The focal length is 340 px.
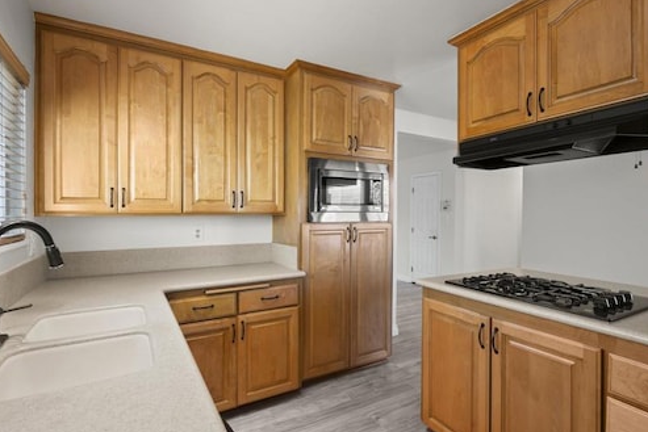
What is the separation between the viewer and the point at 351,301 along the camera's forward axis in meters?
2.78

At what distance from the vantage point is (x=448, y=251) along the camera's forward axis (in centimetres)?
559

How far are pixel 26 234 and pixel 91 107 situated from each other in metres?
0.83

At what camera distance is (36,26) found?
200 centimetres

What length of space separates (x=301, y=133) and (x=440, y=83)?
1377 mm

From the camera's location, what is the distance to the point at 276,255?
2910 mm

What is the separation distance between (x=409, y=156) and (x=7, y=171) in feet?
18.9

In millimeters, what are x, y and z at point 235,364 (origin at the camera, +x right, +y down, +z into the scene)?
(-580, 979, 2246)

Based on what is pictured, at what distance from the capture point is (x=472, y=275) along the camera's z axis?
2122 mm

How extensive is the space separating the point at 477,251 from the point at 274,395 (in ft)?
13.2

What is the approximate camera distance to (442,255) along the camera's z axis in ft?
18.8

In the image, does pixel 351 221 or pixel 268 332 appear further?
pixel 351 221

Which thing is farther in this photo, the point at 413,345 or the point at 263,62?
the point at 413,345

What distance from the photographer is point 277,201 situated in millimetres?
2713

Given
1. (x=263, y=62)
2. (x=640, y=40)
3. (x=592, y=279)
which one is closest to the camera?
(x=640, y=40)

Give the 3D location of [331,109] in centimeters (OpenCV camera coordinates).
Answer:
(6, -84, 269)

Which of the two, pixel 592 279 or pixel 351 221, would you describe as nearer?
pixel 592 279

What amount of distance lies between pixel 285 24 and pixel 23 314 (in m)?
2.00

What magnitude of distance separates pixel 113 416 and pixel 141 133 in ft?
6.36

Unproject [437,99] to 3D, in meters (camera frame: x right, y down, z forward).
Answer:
(1.14, -1.17, 3.40)

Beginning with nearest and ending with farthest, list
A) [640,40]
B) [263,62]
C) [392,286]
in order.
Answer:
[640,40], [263,62], [392,286]

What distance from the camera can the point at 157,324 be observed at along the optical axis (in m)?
1.34

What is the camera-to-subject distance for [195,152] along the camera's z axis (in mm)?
2402
